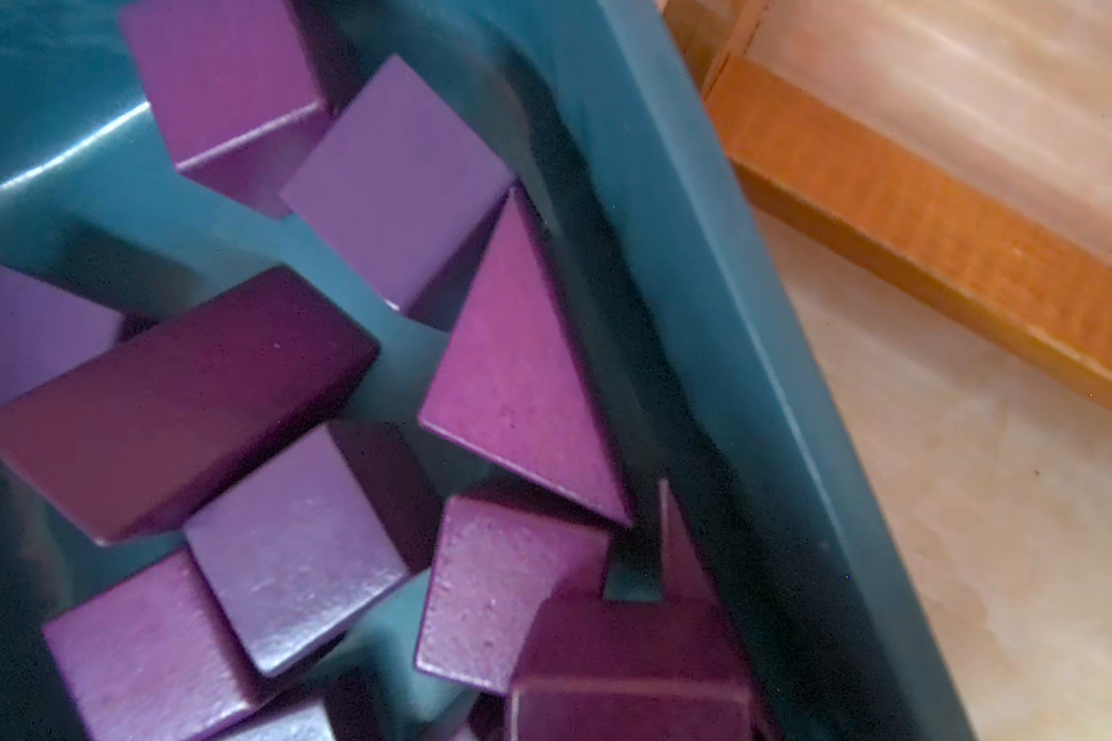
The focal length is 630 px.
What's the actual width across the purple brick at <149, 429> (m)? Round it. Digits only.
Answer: 0.03
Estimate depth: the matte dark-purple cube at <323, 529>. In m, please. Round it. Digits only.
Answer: 0.11
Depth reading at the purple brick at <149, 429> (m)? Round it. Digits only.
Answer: 0.11
